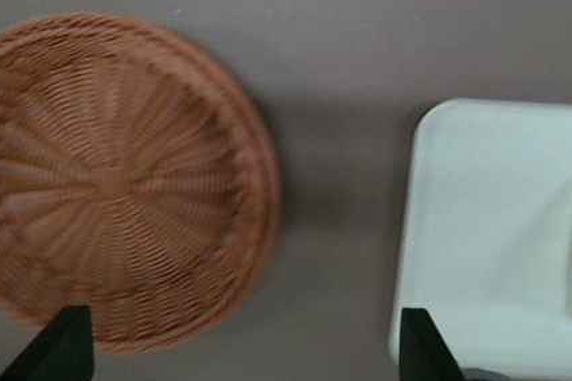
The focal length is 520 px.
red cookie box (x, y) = no red cookie box visible
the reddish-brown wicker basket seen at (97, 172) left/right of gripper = left
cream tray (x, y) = (487, 220)
